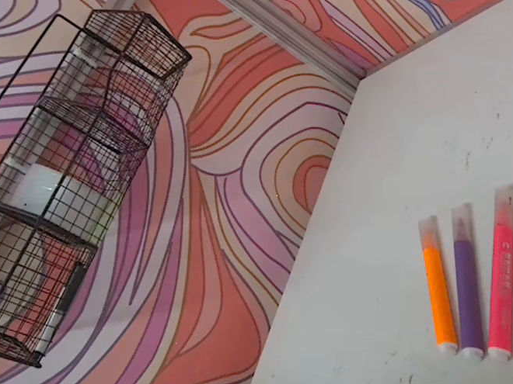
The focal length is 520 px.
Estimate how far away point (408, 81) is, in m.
0.718
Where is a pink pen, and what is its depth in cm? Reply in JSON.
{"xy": [502, 279], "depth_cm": 39.3}
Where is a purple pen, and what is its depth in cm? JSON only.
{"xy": [471, 325], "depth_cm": 39.9}
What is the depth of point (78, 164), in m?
0.672
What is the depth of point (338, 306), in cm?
58.8
